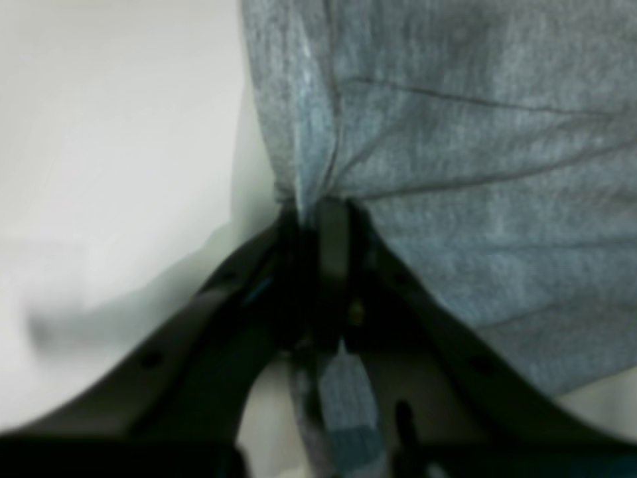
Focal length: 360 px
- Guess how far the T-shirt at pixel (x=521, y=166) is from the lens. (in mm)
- 136 millimeters
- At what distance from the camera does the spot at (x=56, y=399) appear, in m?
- 0.117 meters
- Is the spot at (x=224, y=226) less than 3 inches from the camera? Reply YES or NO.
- NO
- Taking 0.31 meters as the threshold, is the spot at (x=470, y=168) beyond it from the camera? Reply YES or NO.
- NO
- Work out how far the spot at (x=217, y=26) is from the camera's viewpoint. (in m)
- 0.111 meters
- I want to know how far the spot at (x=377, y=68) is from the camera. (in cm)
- 12.0 centimeters
